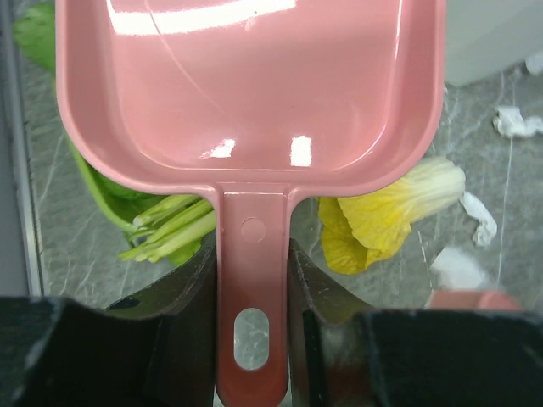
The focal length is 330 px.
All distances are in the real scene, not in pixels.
line length the point at (14, 81) to the point at (322, 231)	0.464 m
line length the point at (485, 253) to the point at (129, 46)	0.533 m
line length the point at (120, 119) to the point at (404, 385)	0.145 m
